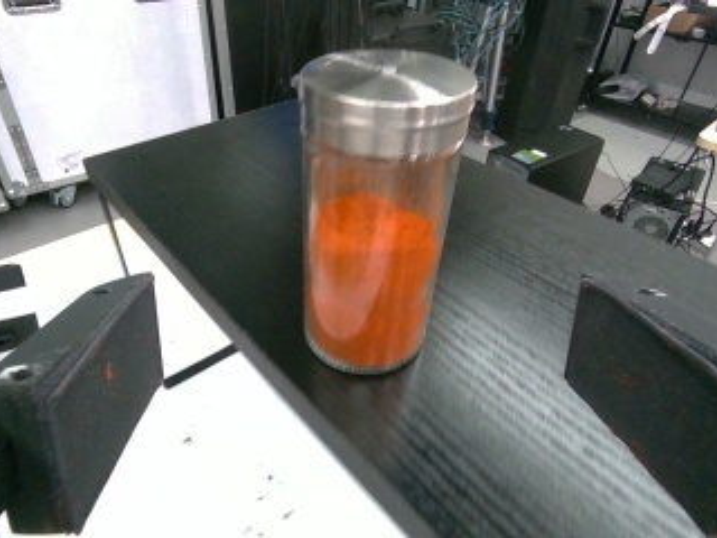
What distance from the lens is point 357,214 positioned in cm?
13.6

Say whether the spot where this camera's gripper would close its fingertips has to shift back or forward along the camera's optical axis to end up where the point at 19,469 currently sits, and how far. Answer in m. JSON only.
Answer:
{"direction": "back", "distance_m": 0.054}

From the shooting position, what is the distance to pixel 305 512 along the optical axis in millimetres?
350

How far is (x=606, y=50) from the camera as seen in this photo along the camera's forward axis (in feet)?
9.612

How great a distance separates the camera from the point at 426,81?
13.0cm

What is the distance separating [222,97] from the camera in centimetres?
194.5

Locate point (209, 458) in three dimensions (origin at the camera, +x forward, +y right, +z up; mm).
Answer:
(376, -118, -150)

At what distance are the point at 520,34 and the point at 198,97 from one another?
144.3 centimetres

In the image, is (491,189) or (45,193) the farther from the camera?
(45,193)

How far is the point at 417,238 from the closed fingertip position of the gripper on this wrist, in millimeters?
38

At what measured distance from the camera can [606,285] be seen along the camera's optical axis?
88 millimetres

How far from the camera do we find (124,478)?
0.357 metres

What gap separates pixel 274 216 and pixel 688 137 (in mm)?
2918

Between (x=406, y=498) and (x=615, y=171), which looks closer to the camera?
(x=406, y=498)

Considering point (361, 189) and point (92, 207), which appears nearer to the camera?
point (361, 189)

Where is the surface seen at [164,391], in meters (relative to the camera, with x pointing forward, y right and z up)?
(0.421, -0.173, -0.109)

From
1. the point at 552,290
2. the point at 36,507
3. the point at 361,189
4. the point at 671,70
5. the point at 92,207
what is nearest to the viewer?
the point at 36,507

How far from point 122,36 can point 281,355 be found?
187.5cm

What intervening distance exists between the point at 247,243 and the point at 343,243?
0.106 meters

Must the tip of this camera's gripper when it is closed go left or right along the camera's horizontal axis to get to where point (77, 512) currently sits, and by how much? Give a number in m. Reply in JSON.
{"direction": "left", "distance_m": 0.037}

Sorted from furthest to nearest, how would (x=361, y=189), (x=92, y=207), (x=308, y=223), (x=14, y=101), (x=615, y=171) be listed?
(x=615, y=171)
(x=92, y=207)
(x=14, y=101)
(x=308, y=223)
(x=361, y=189)

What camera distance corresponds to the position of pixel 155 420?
0.398 metres

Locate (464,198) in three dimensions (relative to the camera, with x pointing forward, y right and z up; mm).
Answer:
(281, 59, 40)

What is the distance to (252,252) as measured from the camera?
0.231m

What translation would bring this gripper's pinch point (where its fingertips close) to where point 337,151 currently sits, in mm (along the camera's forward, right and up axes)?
(14, -5, 37)

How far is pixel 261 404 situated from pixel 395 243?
32.0cm

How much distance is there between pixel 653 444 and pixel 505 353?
11.2 cm
